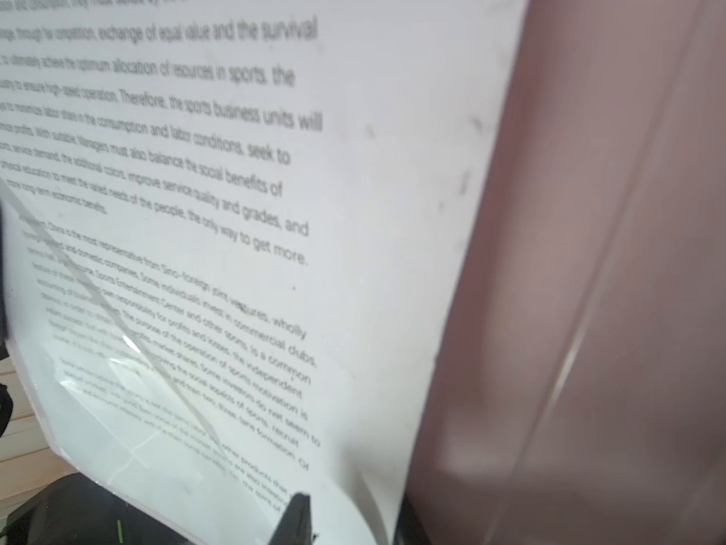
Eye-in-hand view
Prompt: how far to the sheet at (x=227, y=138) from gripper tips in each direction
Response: 2.3 cm left, 8.0 cm up and 1.9 cm forward in the hand's frame.

